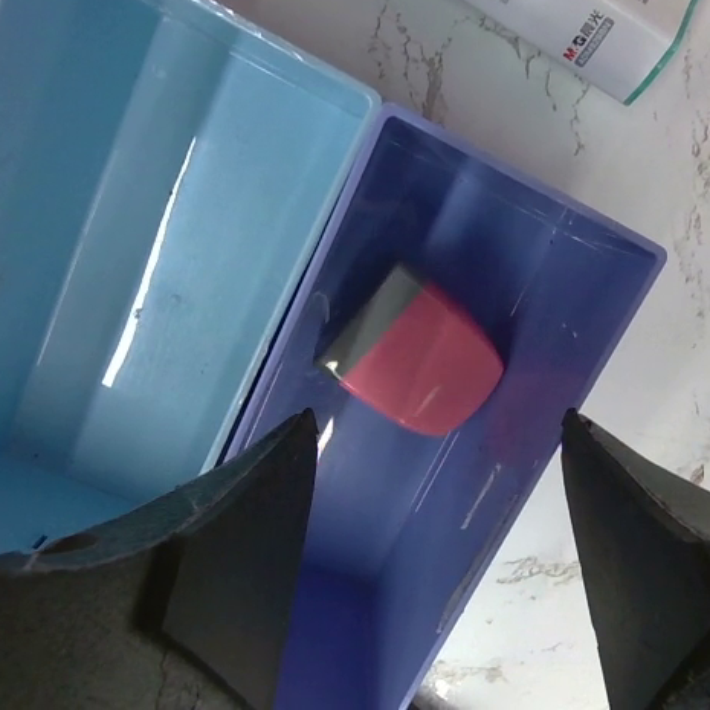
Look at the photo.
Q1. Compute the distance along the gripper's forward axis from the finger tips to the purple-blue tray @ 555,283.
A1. Approximately 5.8 cm

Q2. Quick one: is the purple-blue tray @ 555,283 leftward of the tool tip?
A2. No

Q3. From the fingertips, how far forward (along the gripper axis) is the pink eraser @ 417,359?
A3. Approximately 3.7 cm

